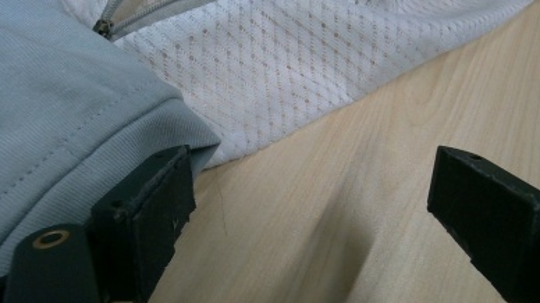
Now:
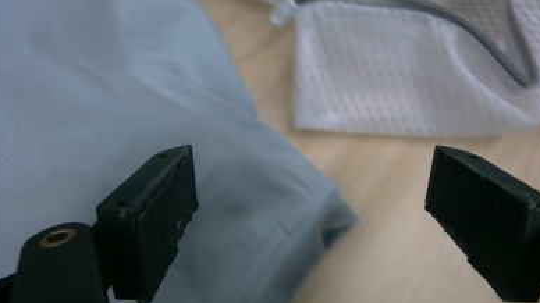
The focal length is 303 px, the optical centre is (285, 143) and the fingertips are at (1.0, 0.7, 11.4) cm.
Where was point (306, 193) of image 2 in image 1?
[117, 97]
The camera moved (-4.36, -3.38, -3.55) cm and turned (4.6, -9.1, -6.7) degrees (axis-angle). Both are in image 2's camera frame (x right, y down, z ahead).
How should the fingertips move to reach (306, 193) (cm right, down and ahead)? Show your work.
In image 1: (117, 97)
Lens distortion: small
Without the rotation = (117, 97) rotated by (-4.6, 9.1, 6.7) degrees = (181, 109)
Disparity in x = 181 - 306 = -125 px
Pixels from centre = 181 - 285 = -104 px
Depth = (focal length * move right - pixels from centre * move ahead) / disparity = (303 * (-4.36) - (-104) * (-3.55)) / (-125) = (-1321.08 - 369.2) / (-125) = -1690.28 / (-125) = 13.5 cm
Right of the camera = (x - centre x) * depth / focal length = (306 - 285) * 13.5 / 303 = 0.9 cm
Down from the camera = (y - centre y) * depth / focal length = (193 - 143) * 13.5 / 303 = 2.2 cm
Offset = (right, down, depth) - fingertips = (0.9, 2.2, 13.5) - (1.0, 0.7, 11.4) = (-0.1, 1.5, 2.1) cm
Between the fingers? no
